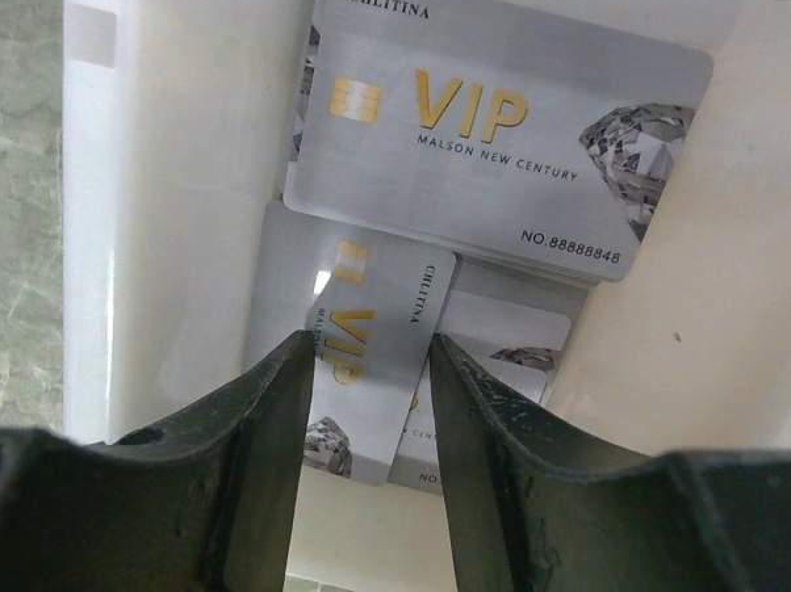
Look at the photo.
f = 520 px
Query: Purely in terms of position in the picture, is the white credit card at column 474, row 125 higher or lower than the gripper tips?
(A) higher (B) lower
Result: (A) higher
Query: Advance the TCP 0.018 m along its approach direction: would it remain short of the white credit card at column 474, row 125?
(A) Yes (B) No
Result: (A) Yes
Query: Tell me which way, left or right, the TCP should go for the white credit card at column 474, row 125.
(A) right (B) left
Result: (A) right
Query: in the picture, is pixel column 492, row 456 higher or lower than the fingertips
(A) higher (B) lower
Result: (B) lower
